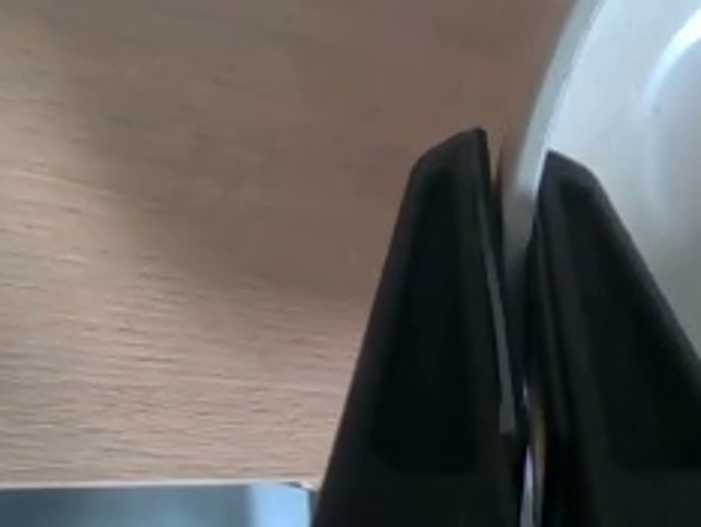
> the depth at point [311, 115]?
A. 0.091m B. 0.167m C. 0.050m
B.
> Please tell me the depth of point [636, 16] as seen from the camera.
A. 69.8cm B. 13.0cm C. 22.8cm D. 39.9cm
B.
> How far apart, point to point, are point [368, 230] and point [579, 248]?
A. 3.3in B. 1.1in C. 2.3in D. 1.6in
A.
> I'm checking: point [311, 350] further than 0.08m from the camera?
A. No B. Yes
B.
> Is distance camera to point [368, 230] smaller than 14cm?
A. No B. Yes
A.
